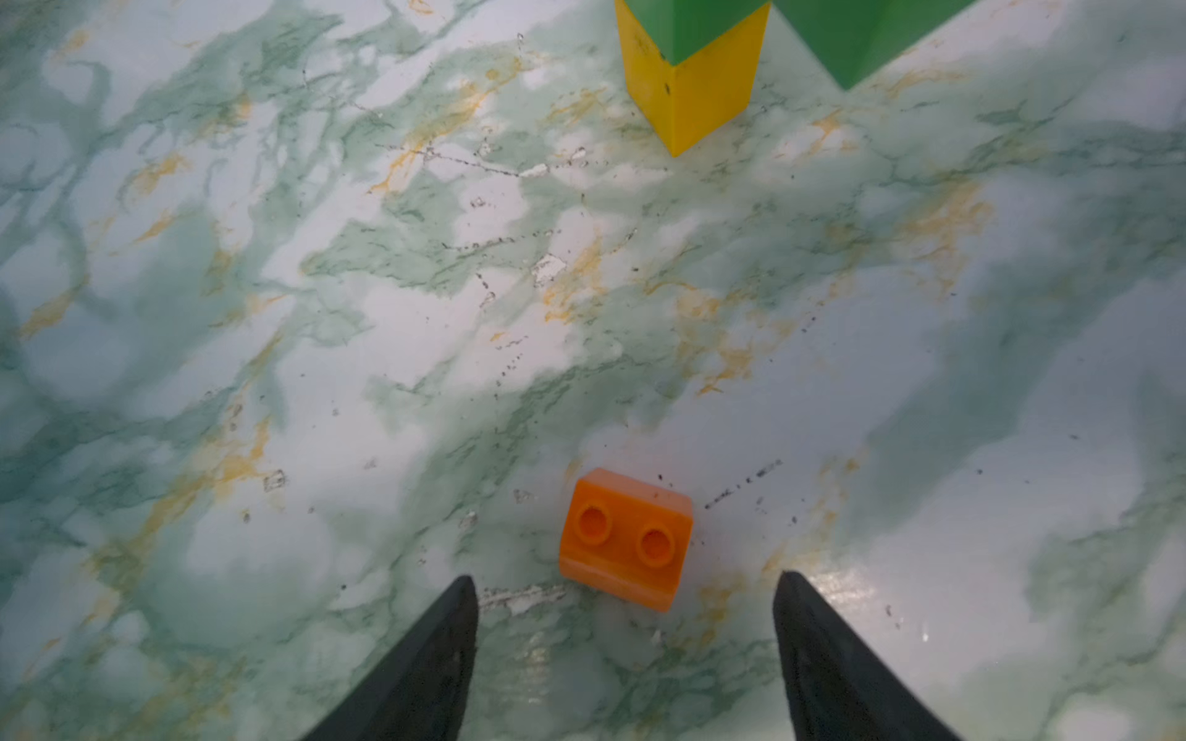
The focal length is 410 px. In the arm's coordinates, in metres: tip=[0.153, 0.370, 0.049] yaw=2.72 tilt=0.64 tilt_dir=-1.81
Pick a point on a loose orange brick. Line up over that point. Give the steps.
Loose orange brick: pixel (625, 539)
Going straight down, the gripper lands at: (625, 578)
Gap right in the picture ~ -0.001 m
Gap up in the picture ~ 0.009 m
Picture right, in the arm's axes = (cos(yaw), sin(yaw)) = (cos(2.72), sin(2.72)) = (-0.912, 0.409)
Picture up, in the arm's axes = (-sin(yaw), cos(yaw)) = (-0.409, -0.912)
Move = gap right * picture right + gap up * picture up = -0.001 * (-0.912, 0.409) + 0.009 * (-0.409, -0.912) = (-0.003, -0.009) m
Goal = tip + move = (0.153, 0.370) + (-0.003, -0.009) = (0.150, 0.361) m
Length of the move = sqrt((-0.003)**2 + (-0.009)**2) = 0.009 m
Lined up already (within 0.02 m)? 0.009 < 0.02, so yes
